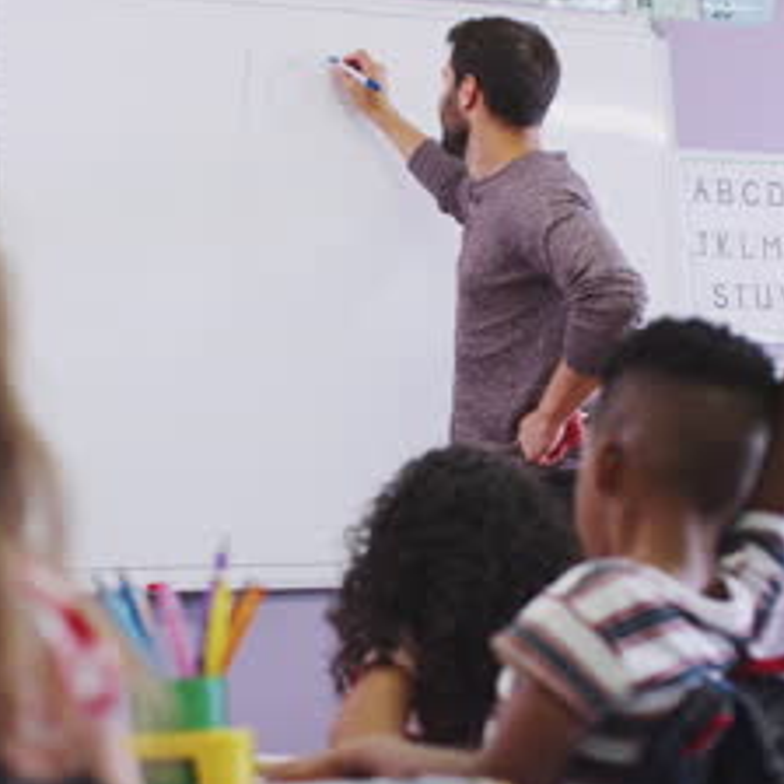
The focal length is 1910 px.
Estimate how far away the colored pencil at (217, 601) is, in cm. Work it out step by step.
Edges: (228, 543), (211, 676)
Real size across the line of sight ≈ 10.1 cm
Apparent size = √((228 − 211)² + (676 − 543)²) = 134 px
Distance from the camera = focal length × real size / apparent size = 1910 × 10.1 / 134 = 144.0 cm
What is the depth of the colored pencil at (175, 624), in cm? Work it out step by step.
Edges: (157, 582), (188, 678)
Real size across the line of sight ≈ 7.5 cm
Apparent size = √((188 − 157)² + (678 − 582)²) = 101 px
Distance from the camera = focal length × real size / apparent size = 1910 × 7.5 / 101 = 141.8 cm
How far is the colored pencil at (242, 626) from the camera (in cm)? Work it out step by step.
Edges: (262, 587), (223, 672)
Real size across the line of sight ≈ 7.4 cm
Apparent size = √((262 − 223)² + (672 − 587)²) = 94 px
Distance from the camera = focal length × real size / apparent size = 1910 × 7.4 / 94 = 150.4 cm
